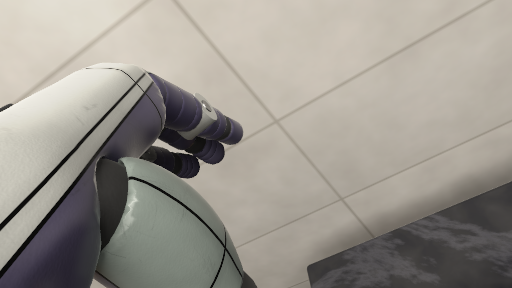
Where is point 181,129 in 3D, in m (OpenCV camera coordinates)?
(-0.032, -0.006, 0.158)

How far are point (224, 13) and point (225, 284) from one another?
1.148 feet

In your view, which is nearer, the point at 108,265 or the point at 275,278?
the point at 108,265

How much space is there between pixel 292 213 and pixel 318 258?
0.580 feet

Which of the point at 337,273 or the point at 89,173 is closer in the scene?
the point at 89,173

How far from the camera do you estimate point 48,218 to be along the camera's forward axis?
0.198ft

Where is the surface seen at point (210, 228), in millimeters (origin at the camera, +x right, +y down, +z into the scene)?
(-11, 20, 90)

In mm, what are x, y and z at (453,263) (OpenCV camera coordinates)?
(263, 159, 495)

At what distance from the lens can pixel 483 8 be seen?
0.42 m

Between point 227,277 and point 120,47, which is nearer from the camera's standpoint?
point 227,277

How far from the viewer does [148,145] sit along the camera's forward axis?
0.11 m

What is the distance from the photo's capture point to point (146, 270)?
80 mm

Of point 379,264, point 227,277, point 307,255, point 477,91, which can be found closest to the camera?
point 227,277

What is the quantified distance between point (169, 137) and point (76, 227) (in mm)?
123

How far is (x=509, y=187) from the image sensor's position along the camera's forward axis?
0.51 meters

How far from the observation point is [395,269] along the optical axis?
53.2 centimetres

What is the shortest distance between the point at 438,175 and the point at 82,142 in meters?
0.65

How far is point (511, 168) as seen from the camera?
0.63 meters

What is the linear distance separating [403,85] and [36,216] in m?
0.49

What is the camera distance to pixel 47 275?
58 mm

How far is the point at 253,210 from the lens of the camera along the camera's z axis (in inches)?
24.98

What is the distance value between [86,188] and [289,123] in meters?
0.45

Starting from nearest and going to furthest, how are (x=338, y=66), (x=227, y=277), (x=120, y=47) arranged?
(x=227, y=277)
(x=120, y=47)
(x=338, y=66)
